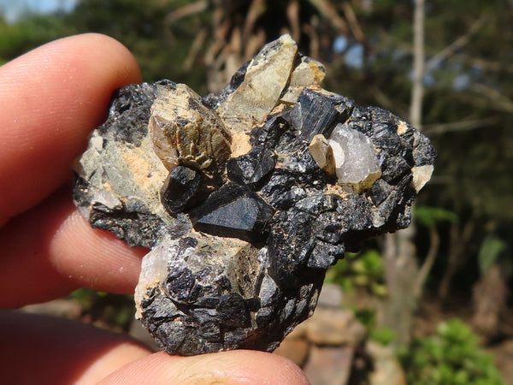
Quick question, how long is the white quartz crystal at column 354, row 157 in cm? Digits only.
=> 1.0
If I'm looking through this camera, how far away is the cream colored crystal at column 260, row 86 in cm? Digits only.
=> 10.5
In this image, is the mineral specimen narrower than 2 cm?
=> Nope
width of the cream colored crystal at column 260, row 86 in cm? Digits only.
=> 0.6
